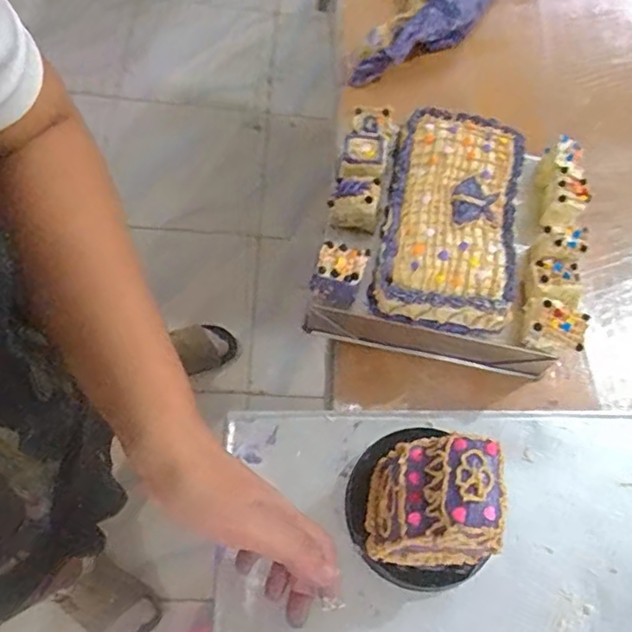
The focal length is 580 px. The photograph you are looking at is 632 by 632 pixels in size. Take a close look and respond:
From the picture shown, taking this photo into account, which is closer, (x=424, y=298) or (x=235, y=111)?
(x=424, y=298)

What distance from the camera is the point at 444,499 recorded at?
13.43 inches

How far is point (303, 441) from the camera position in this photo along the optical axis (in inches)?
17.82

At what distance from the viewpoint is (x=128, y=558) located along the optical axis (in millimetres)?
1035

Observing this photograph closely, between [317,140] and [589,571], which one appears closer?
[589,571]

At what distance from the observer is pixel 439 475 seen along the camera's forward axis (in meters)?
0.352

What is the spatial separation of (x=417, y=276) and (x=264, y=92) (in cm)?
127.8

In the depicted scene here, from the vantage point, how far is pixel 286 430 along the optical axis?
456 millimetres

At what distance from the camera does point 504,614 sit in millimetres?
410

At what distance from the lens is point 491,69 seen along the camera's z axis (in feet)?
2.340

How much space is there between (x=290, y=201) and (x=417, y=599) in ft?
3.690

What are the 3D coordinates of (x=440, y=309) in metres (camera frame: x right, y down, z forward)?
(0.092, -0.004, 0.425)

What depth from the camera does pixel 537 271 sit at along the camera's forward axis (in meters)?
0.446

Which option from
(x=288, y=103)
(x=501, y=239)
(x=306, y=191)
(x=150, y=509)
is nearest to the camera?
(x=501, y=239)

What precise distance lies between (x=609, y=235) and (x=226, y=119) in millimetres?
1255

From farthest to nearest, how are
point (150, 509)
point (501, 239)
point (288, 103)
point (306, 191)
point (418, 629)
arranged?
point (288, 103) → point (306, 191) → point (150, 509) → point (501, 239) → point (418, 629)

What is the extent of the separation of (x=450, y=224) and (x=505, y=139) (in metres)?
0.106

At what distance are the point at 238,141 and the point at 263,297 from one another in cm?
45.7

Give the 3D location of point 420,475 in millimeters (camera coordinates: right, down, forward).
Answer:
(67, 102, 366)

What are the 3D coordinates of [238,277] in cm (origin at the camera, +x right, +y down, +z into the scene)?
(-18.7, -9.3, 142.0)

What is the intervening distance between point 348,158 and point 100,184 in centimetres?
21.3

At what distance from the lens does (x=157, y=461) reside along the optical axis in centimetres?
30.8

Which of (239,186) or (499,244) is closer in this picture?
(499,244)
